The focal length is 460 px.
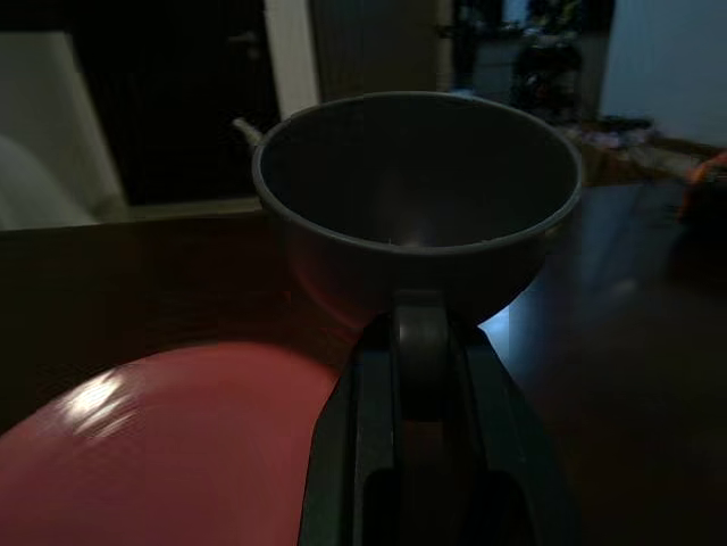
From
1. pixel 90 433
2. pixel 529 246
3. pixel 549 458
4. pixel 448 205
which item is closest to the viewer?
pixel 549 458

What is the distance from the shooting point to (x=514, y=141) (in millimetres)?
150

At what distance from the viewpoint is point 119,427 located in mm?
246

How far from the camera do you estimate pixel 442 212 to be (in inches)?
7.00

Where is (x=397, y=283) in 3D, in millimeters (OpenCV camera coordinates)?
(7, 4, 100)

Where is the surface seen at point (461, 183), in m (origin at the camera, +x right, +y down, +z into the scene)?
(0.036, -0.031, 0.170)

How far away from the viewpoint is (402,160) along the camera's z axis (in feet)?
0.568

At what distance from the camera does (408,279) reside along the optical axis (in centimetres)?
9.8

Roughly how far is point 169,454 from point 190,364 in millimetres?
60

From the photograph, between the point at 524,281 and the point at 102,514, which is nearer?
the point at 524,281

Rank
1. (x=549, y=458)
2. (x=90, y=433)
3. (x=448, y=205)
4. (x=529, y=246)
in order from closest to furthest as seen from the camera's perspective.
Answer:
(x=549, y=458) → (x=529, y=246) → (x=448, y=205) → (x=90, y=433)

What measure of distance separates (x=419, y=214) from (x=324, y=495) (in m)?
0.131

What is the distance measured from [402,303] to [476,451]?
0.037m

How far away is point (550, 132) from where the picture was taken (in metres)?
0.135

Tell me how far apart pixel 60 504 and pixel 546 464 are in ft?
0.764

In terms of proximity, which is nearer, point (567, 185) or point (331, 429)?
point (331, 429)

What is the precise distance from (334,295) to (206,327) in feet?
0.796

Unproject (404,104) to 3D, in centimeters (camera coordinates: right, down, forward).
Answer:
(1.5, -5.9, 16.5)

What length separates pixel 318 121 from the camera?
0.156m

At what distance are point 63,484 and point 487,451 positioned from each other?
0.235 meters

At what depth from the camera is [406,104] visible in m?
0.165

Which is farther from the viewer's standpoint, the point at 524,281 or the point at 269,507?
the point at 269,507

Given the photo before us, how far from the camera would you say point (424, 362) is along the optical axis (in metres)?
0.090
